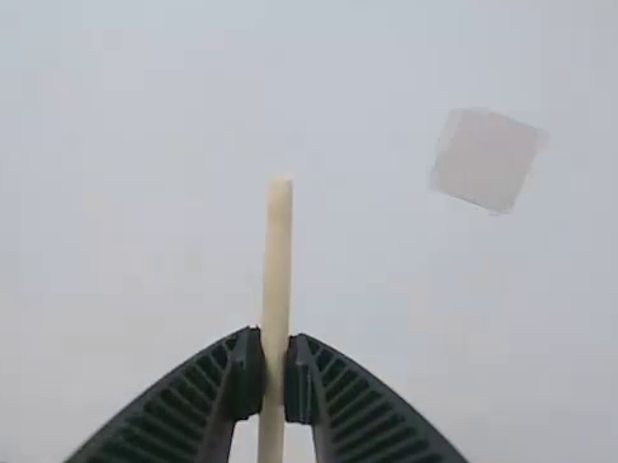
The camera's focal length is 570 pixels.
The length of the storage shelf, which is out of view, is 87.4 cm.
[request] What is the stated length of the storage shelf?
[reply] 87.4 cm
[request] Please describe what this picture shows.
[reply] A black ribbed gripper holds a slender cream-coloured stick in front of a plain, pale surface bearing a faint pinkish-grey patch.
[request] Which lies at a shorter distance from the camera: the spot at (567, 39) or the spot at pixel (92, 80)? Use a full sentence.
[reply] Of the spot at pixel (92, 80) and the spot at (567, 39), the one nearer the lens is the spot at (567, 39).
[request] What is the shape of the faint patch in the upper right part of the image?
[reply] The patch is roughly square and appears tilted.
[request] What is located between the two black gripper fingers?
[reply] A pale, thin stick
